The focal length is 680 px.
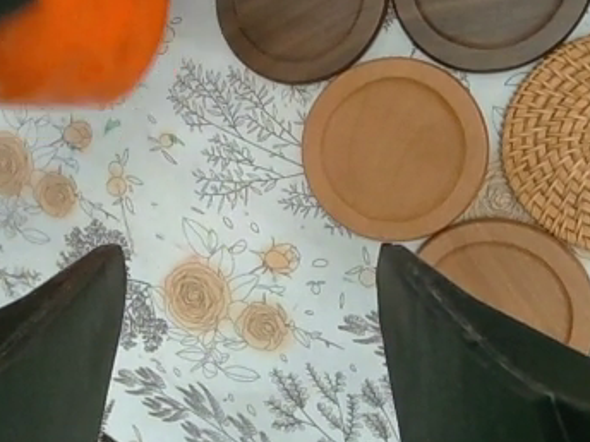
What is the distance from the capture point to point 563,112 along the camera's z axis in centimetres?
30.6

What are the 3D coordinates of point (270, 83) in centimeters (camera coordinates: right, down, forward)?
(-1.3, -7.2, 34.9)

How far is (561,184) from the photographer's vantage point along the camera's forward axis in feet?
1.021

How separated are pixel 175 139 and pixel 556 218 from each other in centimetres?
19.7

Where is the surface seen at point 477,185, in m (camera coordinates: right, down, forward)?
(0.085, -0.017, 0.320)

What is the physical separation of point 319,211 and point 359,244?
2.6cm

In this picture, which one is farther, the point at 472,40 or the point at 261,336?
the point at 261,336

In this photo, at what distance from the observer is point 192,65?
14.11 inches

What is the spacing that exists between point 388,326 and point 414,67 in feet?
0.681

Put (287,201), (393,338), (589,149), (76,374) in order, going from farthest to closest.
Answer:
(287,201) → (589,149) → (393,338) → (76,374)

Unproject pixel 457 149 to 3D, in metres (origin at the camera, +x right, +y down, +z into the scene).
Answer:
(0.076, -0.034, 0.321)

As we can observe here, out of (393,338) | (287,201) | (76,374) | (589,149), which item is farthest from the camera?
(287,201)

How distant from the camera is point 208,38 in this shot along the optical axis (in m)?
0.354

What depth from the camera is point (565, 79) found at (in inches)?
11.96

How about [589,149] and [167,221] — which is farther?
[167,221]

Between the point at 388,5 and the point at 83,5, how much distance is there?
16.6 cm

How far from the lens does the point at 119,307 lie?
0.141m

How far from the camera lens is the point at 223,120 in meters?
0.358

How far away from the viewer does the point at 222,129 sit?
35.9cm

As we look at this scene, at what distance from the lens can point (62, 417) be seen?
3.98 inches

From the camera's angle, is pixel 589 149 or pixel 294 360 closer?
pixel 589 149

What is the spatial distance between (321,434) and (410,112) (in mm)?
176

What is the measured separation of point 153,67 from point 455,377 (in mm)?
309
